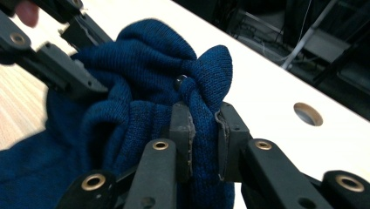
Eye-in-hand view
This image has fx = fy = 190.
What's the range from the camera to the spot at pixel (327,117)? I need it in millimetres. approximately 320 mm
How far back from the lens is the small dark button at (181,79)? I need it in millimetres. approximately 109 mm
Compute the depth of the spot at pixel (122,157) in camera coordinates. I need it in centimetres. approximately 9.5 cm
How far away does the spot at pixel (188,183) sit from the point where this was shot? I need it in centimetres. approximately 8.5 cm
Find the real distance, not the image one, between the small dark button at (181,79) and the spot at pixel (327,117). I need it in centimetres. approximately 32.6 cm
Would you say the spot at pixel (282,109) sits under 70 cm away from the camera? yes
